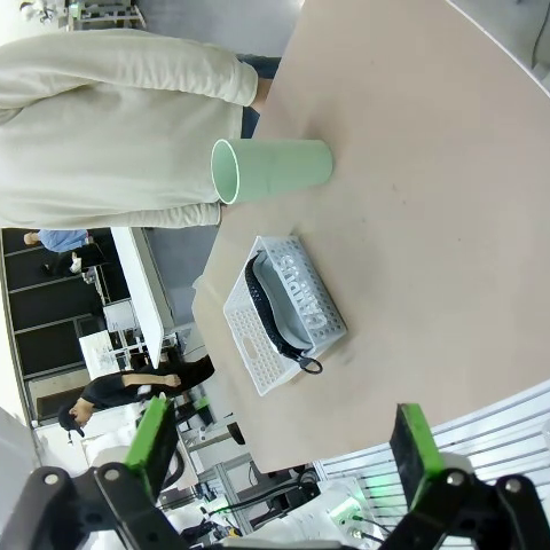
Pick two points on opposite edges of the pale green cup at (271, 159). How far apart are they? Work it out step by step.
Physical span ≈ 6.9 cm
Endpoints: (270, 140), (273, 195)
Span in the image = √((273 - 270)² + (195 - 140)²) = 55 px
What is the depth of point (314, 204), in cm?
61.1
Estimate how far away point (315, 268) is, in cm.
63.9
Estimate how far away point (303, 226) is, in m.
0.64
